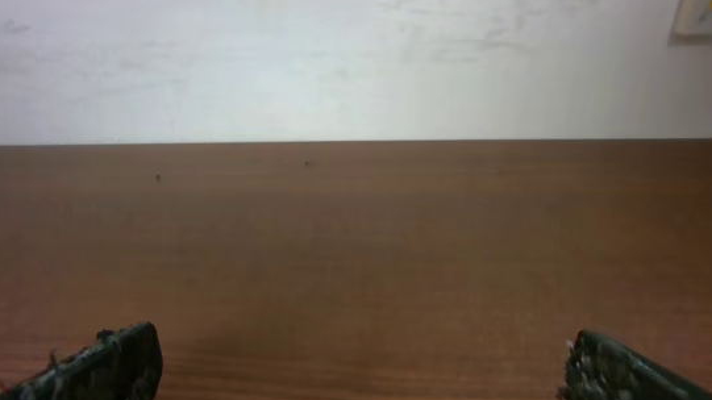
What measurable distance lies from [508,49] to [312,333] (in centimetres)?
43.8

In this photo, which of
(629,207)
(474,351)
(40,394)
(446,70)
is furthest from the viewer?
(446,70)

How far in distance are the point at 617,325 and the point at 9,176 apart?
721mm

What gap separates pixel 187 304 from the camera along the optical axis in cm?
35.2

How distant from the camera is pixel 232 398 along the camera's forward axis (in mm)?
277

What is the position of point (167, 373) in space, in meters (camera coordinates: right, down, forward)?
(-0.128, 0.118, 0.296)

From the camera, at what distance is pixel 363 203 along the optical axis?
46.9cm

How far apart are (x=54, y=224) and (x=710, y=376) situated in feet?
1.950

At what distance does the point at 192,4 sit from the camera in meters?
0.556

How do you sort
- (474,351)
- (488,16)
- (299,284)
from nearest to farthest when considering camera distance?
(474,351), (299,284), (488,16)

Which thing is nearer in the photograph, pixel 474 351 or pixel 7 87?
pixel 474 351

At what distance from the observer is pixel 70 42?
0.596 metres

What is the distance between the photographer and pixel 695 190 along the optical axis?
17.86 inches

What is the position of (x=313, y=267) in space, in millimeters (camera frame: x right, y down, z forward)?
(-37, 60, 381)

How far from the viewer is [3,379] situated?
0.301 m

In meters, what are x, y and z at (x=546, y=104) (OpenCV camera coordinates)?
(0.264, -0.132, 0.577)

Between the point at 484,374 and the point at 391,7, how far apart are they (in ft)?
1.449

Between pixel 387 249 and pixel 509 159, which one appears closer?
pixel 387 249

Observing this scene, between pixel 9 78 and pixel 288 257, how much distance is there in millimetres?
554

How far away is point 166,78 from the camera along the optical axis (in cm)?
60.9

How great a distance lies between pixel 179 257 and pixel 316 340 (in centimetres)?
17.3

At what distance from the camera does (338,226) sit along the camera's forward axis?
434 mm

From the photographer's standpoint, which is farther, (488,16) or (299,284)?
(488,16)
